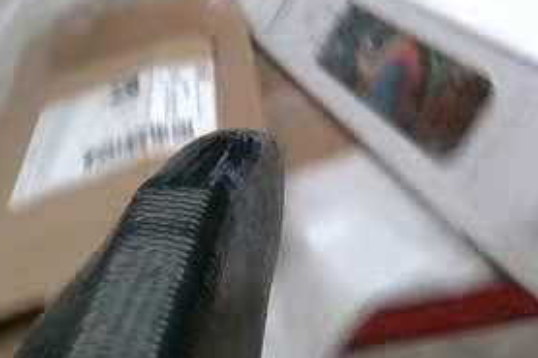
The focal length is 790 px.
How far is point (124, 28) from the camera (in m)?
0.500
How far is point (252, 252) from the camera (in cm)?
8.4
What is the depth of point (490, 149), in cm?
25.4
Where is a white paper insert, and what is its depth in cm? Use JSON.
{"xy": [146, 115], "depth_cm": 37.4}
